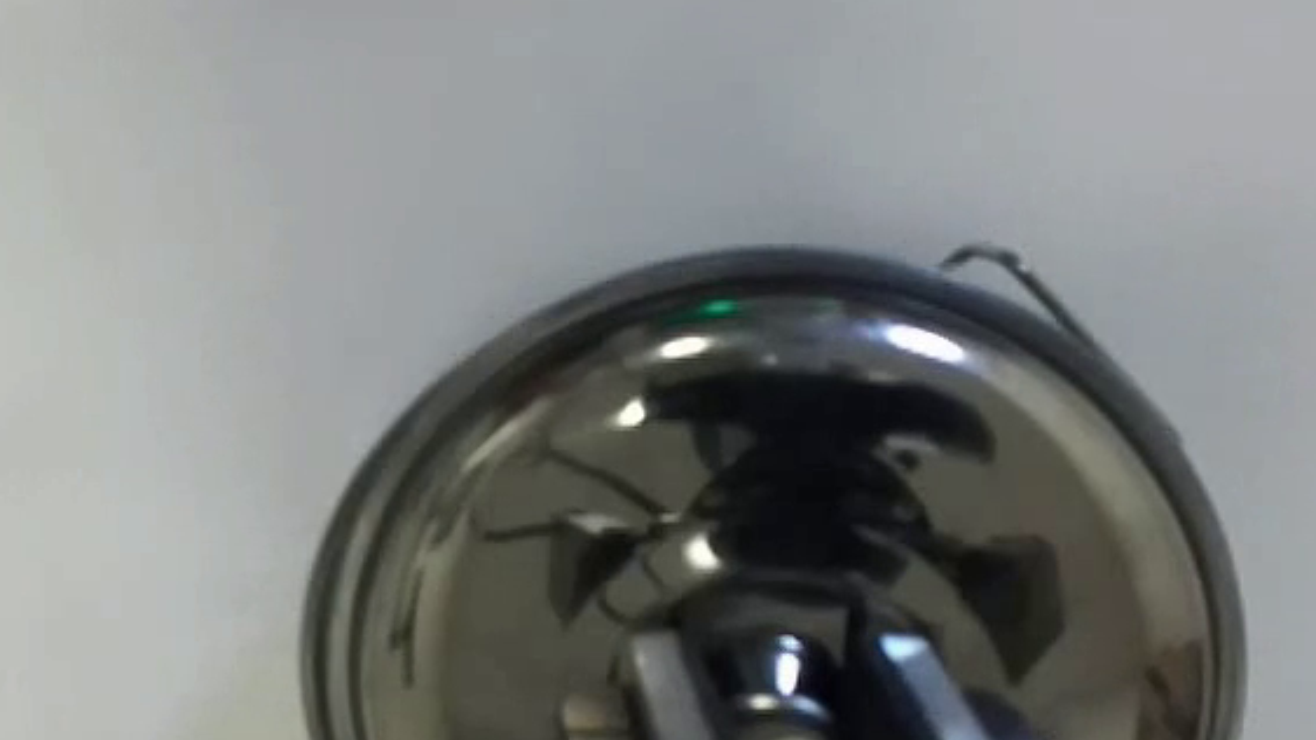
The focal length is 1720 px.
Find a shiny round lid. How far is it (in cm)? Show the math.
Position in the image: (785, 429)
Edge pixels: (317, 568), (1226, 551)
Apparent span = sqrt((1226 - 317)^2 + (568 - 551)^2) = 909 px
Real span ≈ 9.5 cm
Distance = focal length * real span / apparent span = 1720 * 9.5 / 909 = 18.0 cm
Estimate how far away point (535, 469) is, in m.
0.18
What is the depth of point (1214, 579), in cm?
17.8
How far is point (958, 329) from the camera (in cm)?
17.3
